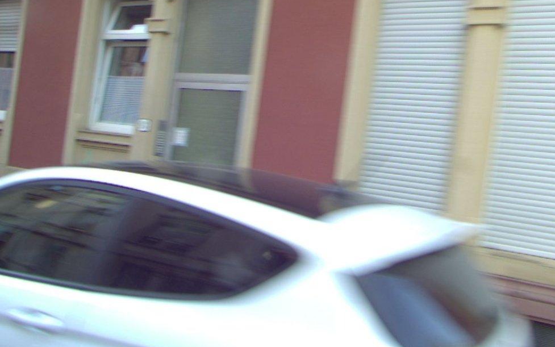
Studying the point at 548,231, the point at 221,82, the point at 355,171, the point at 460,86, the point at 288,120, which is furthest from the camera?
the point at 221,82

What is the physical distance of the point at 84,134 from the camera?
770 cm

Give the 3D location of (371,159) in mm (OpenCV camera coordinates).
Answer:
(965, -141, 5772)

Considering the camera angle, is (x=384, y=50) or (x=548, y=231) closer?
(x=548, y=231)

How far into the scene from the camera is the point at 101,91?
806 centimetres

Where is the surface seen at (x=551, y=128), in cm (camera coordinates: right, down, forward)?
(242, -38, 495)

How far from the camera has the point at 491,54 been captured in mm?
5061

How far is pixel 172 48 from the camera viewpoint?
23.5 feet

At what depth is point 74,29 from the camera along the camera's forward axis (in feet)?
26.1

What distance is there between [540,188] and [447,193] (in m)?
0.79

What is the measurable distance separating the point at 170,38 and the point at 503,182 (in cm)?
433

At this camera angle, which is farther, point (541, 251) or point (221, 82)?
point (221, 82)

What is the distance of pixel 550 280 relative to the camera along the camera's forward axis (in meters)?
4.67

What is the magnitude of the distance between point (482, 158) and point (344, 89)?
1.53m

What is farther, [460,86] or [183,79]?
[183,79]

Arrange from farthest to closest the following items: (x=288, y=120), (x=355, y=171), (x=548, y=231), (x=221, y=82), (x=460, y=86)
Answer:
(x=221, y=82)
(x=288, y=120)
(x=355, y=171)
(x=460, y=86)
(x=548, y=231)

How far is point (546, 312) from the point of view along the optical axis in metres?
4.62

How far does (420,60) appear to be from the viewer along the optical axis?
18.4 feet

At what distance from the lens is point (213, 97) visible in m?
7.45

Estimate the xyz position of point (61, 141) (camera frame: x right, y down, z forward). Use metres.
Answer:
(-3.09, -0.44, 7.97)

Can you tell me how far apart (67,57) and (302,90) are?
3879 millimetres

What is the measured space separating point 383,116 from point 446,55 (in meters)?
0.82

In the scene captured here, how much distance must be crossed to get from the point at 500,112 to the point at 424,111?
0.72 m
